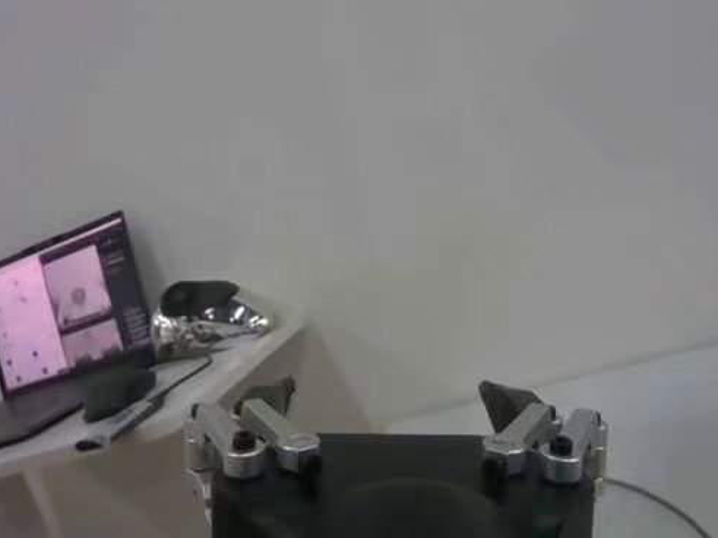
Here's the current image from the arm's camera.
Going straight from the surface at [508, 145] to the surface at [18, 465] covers 68.6 centimetres.
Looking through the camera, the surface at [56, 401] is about 68.4 centimetres away.
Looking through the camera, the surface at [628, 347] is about 65.7 centimetres away.
